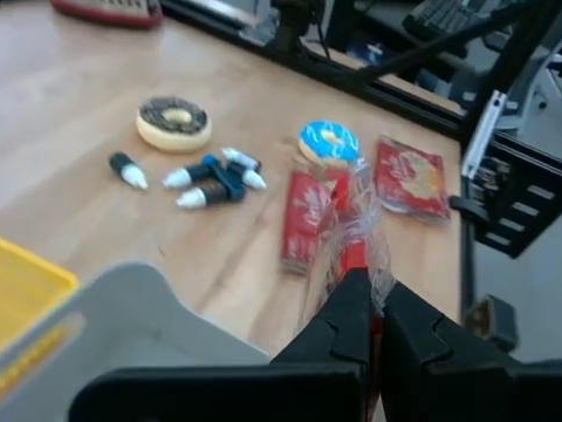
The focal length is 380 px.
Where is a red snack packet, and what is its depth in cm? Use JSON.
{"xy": [410, 170], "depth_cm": 53.0}
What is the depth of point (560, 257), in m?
2.093
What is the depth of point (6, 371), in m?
0.184
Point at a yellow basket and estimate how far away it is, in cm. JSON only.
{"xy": [9, 286], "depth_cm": 25.1}
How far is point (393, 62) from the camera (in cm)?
63.7
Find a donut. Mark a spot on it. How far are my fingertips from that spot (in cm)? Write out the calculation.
Where the fingertips would meet: pixel (363, 281), depth ~ 11.0 cm
Donut: pixel (173, 123), depth ~ 42.2 cm
Forward = object depth - fingertip depth = 42.2 - 11.0 = 31.2 cm
Right of the fingertips ~ -18.3 cm
Down from the fingertips ~ -12.1 cm
Distance = sqrt(forward**2 + right**2 + down**2) = sqrt(31.2**2 + (-18.3)**2 + (-12.1)**2) = 38.1 cm
